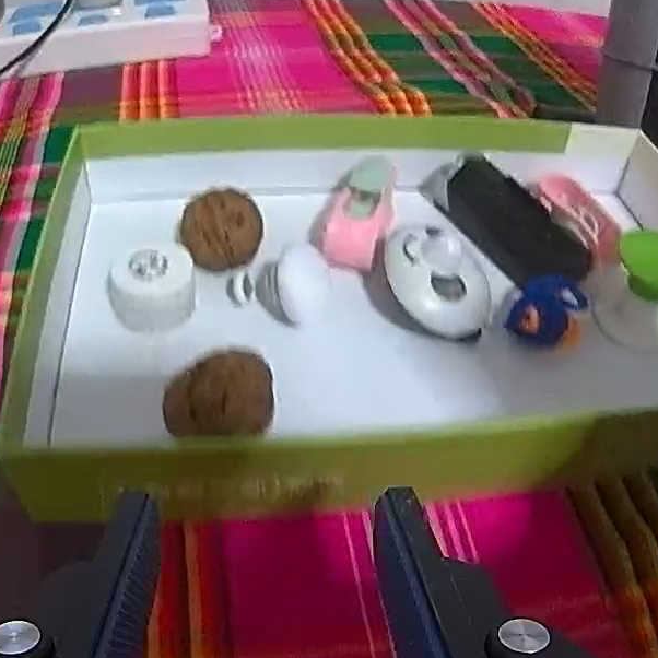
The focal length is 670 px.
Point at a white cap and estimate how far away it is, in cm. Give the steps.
Pixel: (149, 283)
Edge pixels: (109, 300), (196, 278)
Size in the image = √((196 - 109)² + (300 - 278)²) = 90 px
Physical size ≈ 2.9 cm
Depth = focal length · physical size / size in the image = 670 · 2.9 / 90 = 21.6 cm
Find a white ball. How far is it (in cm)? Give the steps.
Pixel: (305, 283)
Edge pixels: (298, 244), (306, 323)
Size in the image = √((306 - 298)² + (323 - 244)²) = 79 px
Physical size ≈ 2.5 cm
Depth = focal length · physical size / size in the image = 670 · 2.5 / 79 = 21.2 cm
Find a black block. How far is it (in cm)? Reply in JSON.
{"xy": [518, 218], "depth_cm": 22.7}
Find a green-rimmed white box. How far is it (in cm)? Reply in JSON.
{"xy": [332, 463], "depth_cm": 15.3}
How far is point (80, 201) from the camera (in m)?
0.241
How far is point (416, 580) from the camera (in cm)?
9.2
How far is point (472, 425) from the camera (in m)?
0.148
